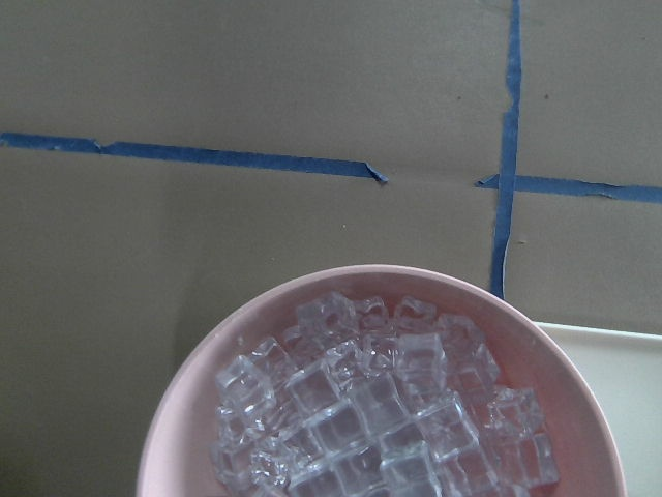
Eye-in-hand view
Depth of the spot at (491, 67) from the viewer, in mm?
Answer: Roughly 314 millimeters
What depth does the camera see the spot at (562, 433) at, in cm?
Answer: Roughly 22.1 centimeters
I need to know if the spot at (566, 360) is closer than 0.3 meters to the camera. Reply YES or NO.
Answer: YES
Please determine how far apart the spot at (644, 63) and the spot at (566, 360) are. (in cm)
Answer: Roughly 22.7 centimeters
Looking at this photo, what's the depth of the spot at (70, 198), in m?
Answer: Roughly 0.322 meters
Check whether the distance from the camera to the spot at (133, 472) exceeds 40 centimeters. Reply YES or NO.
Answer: NO
